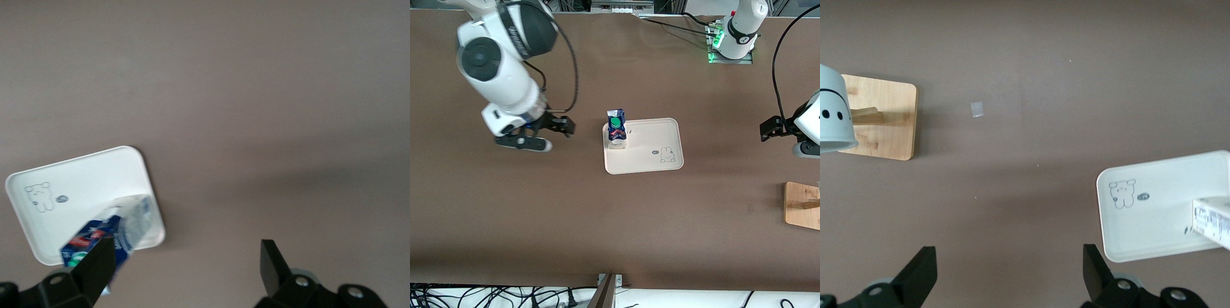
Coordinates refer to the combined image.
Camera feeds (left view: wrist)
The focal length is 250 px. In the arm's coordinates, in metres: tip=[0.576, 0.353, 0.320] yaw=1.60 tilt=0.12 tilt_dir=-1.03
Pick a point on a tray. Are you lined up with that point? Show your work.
Tray: at (76, 186)
Spot straight below the gripper: (216, 157)
Error right in the picture ≈ -0.296 m
Error up in the picture ≈ -0.067 m
Picture right, in the arm's axes = (cos(yaw), sin(yaw)) = (cos(1.60), sin(1.60)) = (-0.029, 1.000)
Picture up, in the arm's axes = (-sin(yaw), cos(yaw)) = (-1.000, -0.029)
Move = error right · picture right + error up · picture up = -0.296 · (-0.029, 1.000) + (-0.067) · (-1.000, -0.029) = (0.076, -0.294) m
Target = tip + move = (0.576, 0.353) + (0.076, -0.294) = (0.652, 0.059) m
Distance to move = √(0.076² + (-0.294)²) = 0.304 m
Lined up (within 0.02 m)? 0.304 ≥ 0.02, so no
